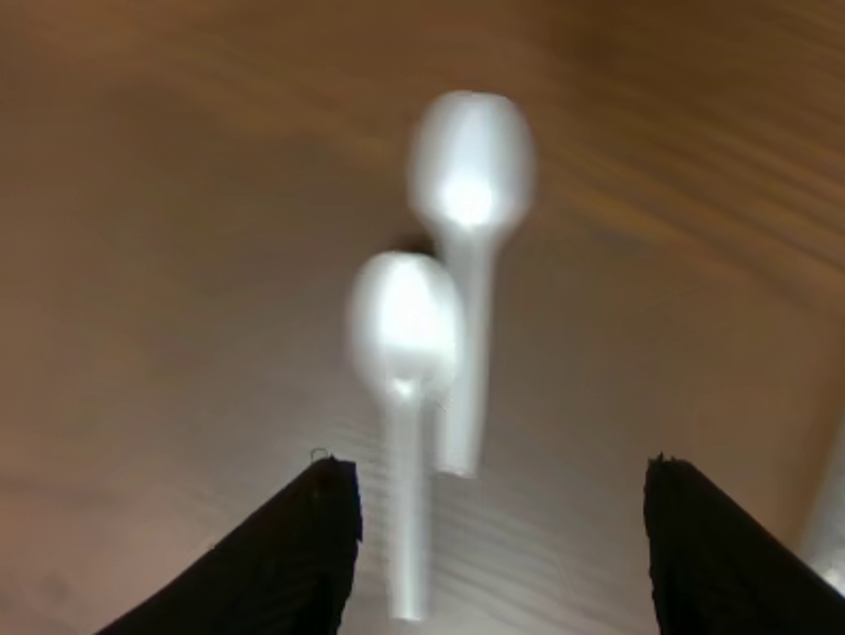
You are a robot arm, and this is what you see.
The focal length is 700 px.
The spoon at (472, 149) lies roughly 22.4 cm from the fingertips.
